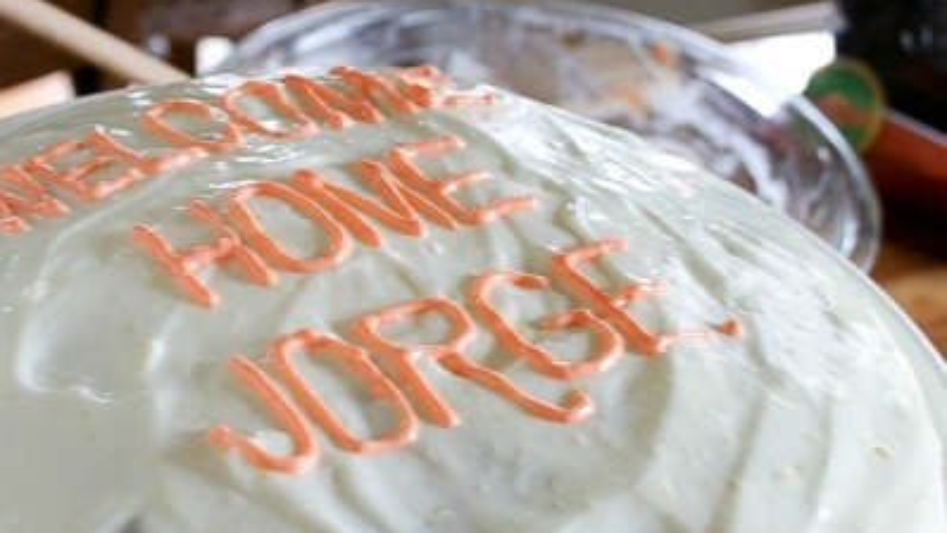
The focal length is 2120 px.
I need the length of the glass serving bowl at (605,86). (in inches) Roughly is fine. 9 in
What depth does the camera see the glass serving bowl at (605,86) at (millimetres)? 824 mm
